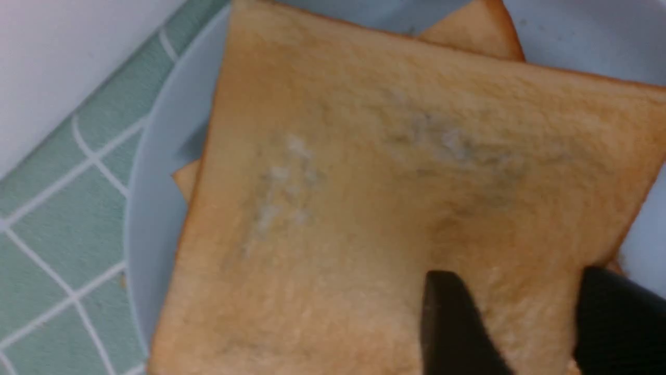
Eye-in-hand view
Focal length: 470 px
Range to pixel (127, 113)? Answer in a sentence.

That's 17.1 centimetres.

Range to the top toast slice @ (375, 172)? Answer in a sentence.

That's 11.8 centimetres.

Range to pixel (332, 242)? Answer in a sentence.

That's 12.2 centimetres.

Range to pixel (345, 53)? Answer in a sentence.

That's 11.7 centimetres.

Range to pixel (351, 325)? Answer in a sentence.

That's 12.2 centimetres.

